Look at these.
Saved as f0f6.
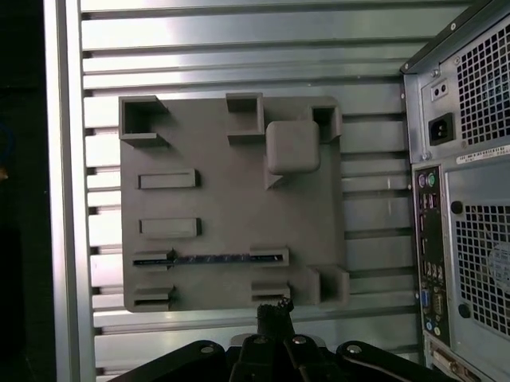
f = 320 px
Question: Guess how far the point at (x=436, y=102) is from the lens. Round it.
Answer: 29 cm

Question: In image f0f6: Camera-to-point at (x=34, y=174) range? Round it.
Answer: 109 cm

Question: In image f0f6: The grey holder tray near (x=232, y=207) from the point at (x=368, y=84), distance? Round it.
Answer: 19 cm

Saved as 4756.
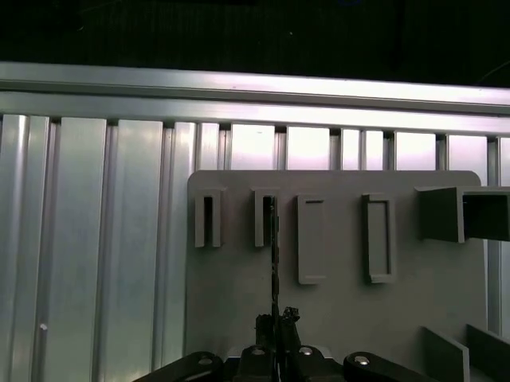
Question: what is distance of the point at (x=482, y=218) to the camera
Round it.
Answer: 20 cm

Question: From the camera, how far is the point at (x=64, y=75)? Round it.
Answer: 22 cm

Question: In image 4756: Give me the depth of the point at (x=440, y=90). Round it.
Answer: 23 cm

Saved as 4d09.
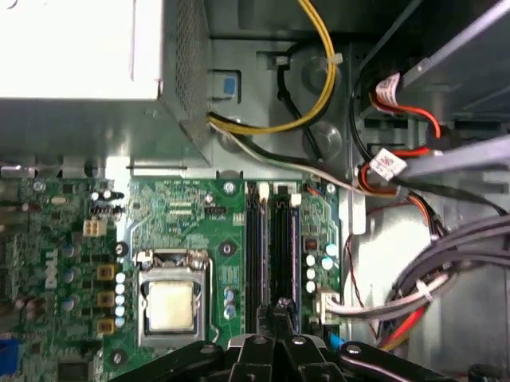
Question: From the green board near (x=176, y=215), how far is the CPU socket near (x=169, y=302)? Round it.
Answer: 6 cm

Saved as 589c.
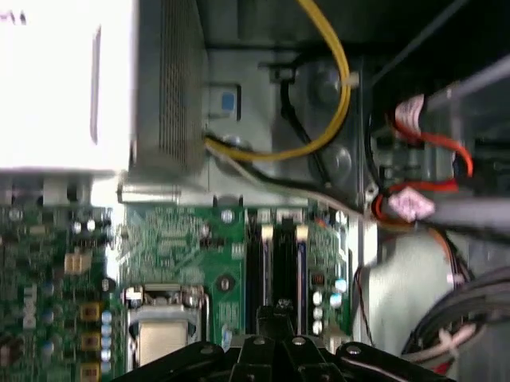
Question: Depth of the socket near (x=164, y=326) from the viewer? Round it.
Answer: 19 cm

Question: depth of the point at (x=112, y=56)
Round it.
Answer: 6 cm

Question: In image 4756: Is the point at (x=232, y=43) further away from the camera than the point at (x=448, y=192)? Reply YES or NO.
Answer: YES

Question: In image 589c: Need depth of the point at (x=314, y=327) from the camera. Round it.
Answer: 19 cm

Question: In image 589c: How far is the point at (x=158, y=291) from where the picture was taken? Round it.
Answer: 20 cm

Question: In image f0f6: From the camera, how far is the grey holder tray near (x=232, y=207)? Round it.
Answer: 31 cm

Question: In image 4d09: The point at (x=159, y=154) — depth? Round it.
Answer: 18 cm

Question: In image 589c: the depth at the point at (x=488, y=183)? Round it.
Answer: 13 cm

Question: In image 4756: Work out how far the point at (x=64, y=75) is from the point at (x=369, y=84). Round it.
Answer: 21 cm

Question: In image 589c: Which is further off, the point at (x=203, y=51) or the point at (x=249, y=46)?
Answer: the point at (x=249, y=46)

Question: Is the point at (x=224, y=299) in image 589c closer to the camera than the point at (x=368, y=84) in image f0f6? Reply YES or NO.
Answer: YES

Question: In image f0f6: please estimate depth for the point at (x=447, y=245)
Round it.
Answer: 26 cm

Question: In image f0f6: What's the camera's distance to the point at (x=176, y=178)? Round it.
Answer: 30 cm

